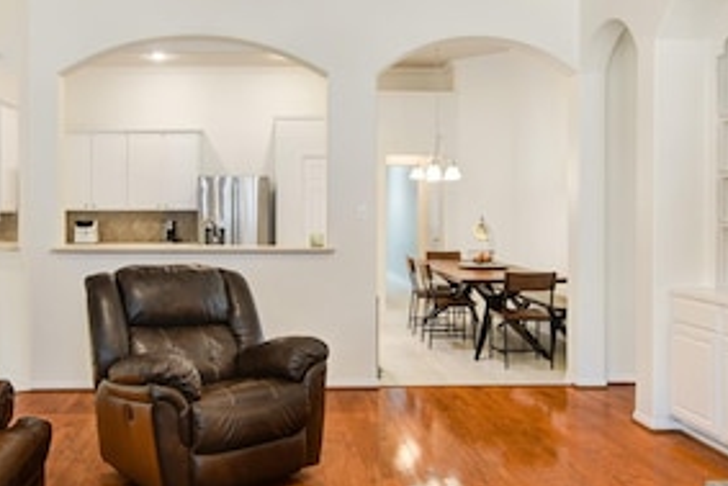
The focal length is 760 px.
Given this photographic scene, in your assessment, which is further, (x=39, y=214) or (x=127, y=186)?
(x=127, y=186)

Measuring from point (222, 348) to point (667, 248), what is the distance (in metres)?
2.78

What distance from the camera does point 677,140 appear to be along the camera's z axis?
192 inches

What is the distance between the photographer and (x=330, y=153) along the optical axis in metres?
5.62

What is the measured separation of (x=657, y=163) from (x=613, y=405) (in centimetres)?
170

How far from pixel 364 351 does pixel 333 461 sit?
1.63 meters

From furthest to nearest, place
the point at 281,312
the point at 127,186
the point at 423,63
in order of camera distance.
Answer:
the point at 423,63 → the point at 127,186 → the point at 281,312

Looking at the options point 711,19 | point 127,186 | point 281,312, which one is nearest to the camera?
point 711,19

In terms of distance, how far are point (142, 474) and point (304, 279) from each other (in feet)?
8.01

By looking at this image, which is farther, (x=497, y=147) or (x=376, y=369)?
(x=497, y=147)

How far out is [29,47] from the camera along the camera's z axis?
5.26 metres

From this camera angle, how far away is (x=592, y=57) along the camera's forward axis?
5.72 meters

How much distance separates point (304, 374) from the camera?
147 inches

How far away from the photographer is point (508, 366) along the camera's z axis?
21.8ft

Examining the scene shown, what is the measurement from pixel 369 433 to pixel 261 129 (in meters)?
4.95

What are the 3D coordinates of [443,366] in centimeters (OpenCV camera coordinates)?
(64, 104, 658)

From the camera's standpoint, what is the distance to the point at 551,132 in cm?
847

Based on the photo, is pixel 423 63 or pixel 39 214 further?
pixel 423 63

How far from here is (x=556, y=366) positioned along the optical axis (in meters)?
6.71

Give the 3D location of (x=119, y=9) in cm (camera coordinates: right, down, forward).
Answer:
(-179, -171, 532)

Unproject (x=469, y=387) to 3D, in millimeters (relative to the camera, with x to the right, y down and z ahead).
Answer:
(759, 1073, 5868)

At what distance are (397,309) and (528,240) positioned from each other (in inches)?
85.4

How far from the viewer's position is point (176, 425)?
10.6 feet
